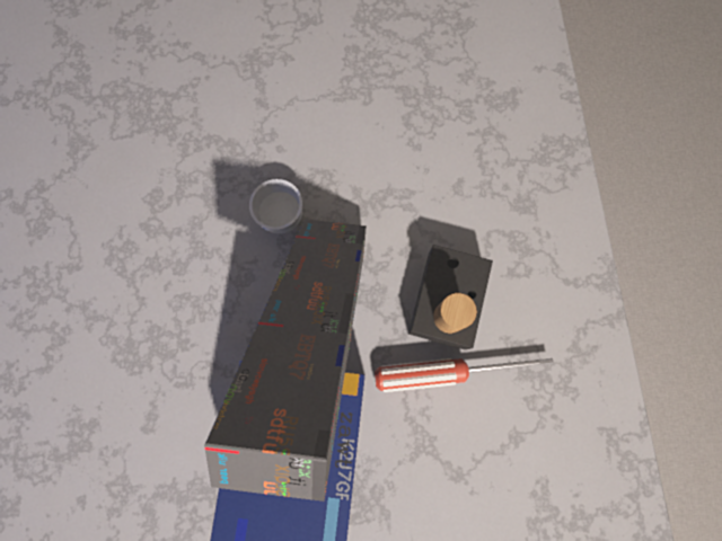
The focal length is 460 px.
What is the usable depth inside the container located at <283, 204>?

0.015 m

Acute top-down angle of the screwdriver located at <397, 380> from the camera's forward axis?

86°

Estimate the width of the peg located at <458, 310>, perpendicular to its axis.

0.022 m

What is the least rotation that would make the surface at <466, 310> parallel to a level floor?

0°

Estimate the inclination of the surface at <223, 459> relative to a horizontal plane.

44°

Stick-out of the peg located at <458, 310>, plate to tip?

0.033 m

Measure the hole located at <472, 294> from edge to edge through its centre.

0.006 m

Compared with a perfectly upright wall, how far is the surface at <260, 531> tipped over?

90°

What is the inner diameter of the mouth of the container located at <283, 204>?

0.035 m

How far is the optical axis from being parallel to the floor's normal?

12°

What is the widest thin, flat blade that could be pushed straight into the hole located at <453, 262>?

0.008 m

